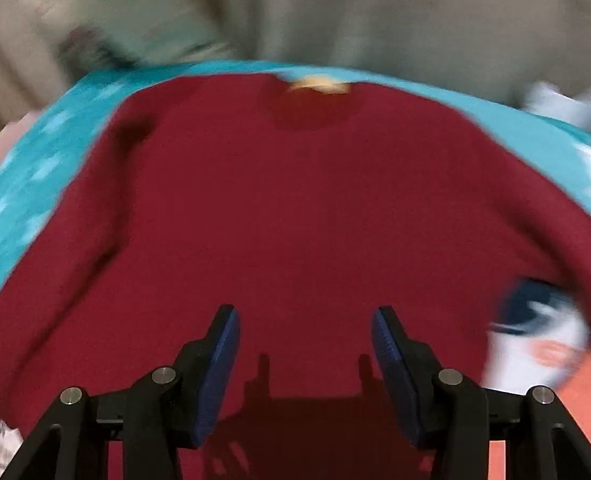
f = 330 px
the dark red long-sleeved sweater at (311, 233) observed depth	23.5 centimetres
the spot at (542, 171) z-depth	25.1 centimetres
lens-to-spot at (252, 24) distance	40.1 centimetres
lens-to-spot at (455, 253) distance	21.2 centimetres
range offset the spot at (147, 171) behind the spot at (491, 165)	4.7 centimetres
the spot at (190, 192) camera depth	26.7 centimetres
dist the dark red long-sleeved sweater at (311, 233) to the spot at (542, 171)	24.0 centimetres
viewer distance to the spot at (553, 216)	20.2 centimetres
